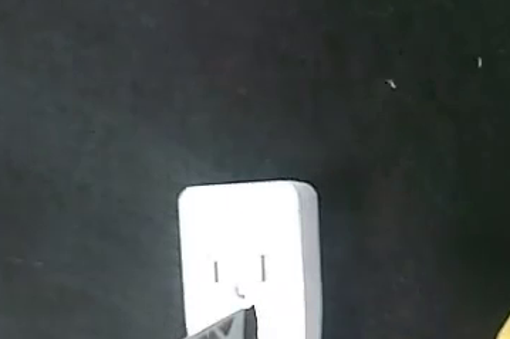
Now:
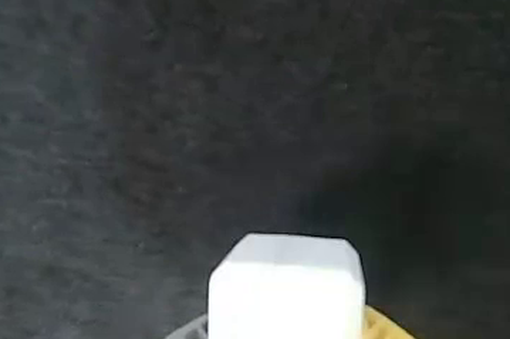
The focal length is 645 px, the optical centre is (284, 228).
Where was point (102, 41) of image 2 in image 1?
[129, 138]
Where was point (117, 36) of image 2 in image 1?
[137, 134]
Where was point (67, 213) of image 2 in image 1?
[100, 253]
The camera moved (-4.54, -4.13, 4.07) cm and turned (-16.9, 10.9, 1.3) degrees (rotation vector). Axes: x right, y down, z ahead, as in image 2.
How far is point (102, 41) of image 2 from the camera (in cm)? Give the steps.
Same point in image 1: (129, 138)
Lens distortion: small
Without the rotation = (129, 138) rotated by (16.9, -10.9, -1.3) degrees = (-37, -80)
Disparity in x = -37 - 102 = -139 px
Pixels from centre = -37 - 284 = -321 px
Depth = (focal length * move right - pixels from centre * move ahead) / disparity = (645 * (-4.54) - (-321) * 4.07) / (-139) = (-2928.3 - (-1306.47)) / (-139) = -1621.83 / (-139) = 11.7 cm
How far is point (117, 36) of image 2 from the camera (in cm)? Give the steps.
Same point in image 1: (137, 134)
Lens distortion: small
Without the rotation = (137, 134) rotated by (16.9, -10.9, -1.3) degrees = (-27, -85)
Disparity in x = -27 - 117 = -144 px
Pixels from centre = -27 - 284 = -311 px
Depth = (focal length * move right - pixels from centre * move ahead) / disparity = (645 * (-4.54) - (-311) * 4.07) / (-144) = (-2928.3 - (-1265.77)) / (-144) = -1662.53 / (-144) = 11.5 cm
